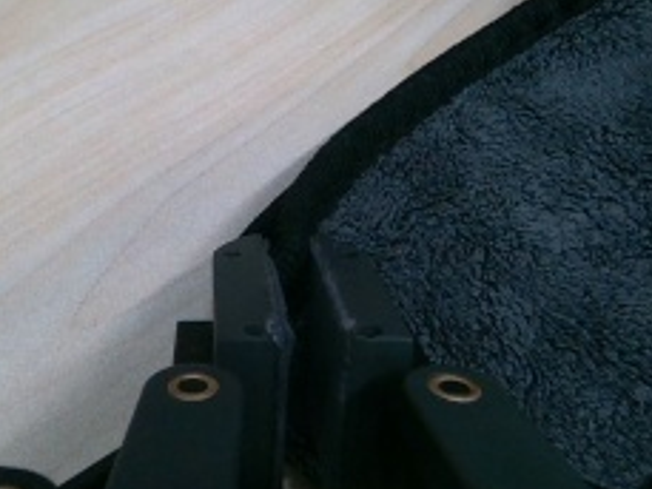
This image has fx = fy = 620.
In this image, the depth of the surface at column 422, row 385 is roughly 73mm.
The estimated depth of the surface at column 266, row 311 from the camera is 81mm.
Seen from the camera, of the surface at column 357, row 189 and the surface at column 229, row 265 the further one is the surface at column 357, row 189.
